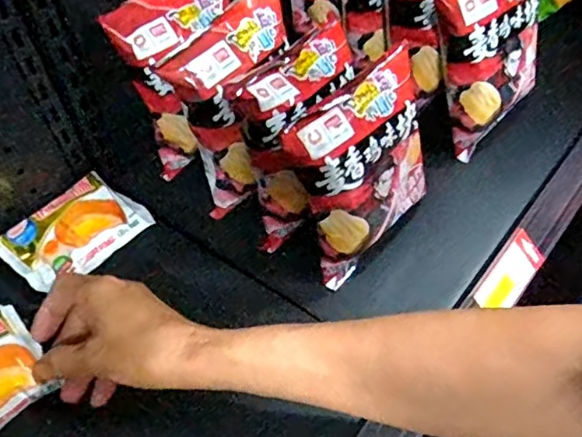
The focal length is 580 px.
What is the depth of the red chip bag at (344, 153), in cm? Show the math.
Edge pixels: (403, 45), (331, 290)
Physical size ≈ 21.1 cm
Size in pixels = √((403 - 331)² + (290 - 45)²) = 255 px
Depth = focal length × physical size / size in pixels = 580 × 21.1 / 255 = 48.0 cm
